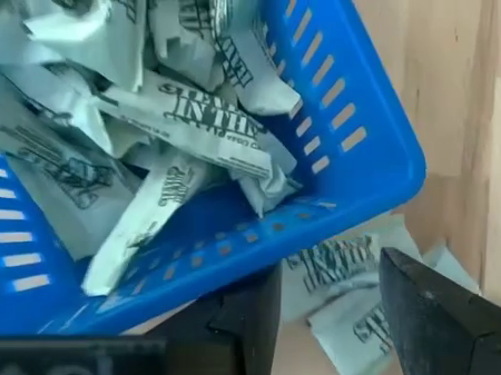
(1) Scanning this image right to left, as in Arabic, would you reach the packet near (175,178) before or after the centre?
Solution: after
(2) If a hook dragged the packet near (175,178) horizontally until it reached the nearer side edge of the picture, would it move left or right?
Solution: left
